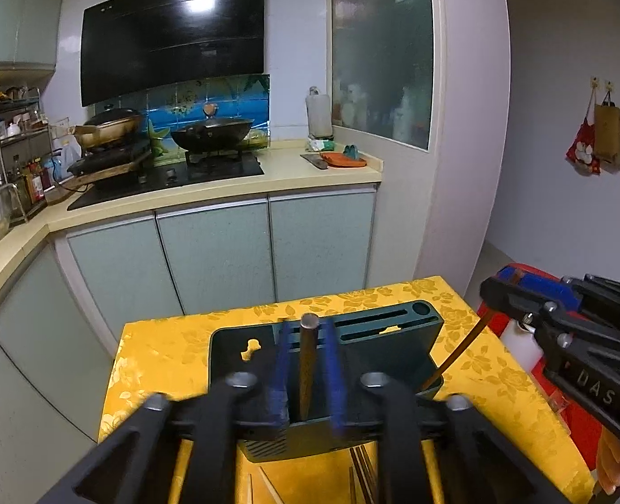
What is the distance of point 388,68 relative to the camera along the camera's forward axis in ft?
2.434

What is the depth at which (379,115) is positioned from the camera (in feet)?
2.879

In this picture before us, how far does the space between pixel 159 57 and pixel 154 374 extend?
1.183 meters

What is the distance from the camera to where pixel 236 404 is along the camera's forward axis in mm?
65

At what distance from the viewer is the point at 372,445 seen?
270 mm

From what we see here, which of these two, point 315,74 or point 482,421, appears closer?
point 482,421

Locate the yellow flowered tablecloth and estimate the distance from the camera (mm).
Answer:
[161,348], 391 mm

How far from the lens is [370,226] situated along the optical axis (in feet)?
3.363

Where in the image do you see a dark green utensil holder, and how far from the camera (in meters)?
(385, 335), 0.226 meters

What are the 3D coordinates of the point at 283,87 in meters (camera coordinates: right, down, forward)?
(-0.126, -0.801, 1.172)

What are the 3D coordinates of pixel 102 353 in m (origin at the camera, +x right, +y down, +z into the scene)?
(-0.916, 0.440, 0.905)

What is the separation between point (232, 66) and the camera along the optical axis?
0.951 meters

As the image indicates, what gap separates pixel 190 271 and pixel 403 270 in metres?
0.725

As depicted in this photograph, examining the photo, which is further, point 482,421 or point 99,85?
point 99,85

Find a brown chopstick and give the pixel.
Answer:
(305, 375)

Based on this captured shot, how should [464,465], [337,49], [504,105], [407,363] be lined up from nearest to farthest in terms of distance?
[464,465], [407,363], [504,105], [337,49]

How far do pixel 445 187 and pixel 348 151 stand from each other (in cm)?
42.5

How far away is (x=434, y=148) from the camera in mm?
640

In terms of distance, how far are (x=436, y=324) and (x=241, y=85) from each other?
51.13 inches

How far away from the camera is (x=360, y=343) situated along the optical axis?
222 millimetres
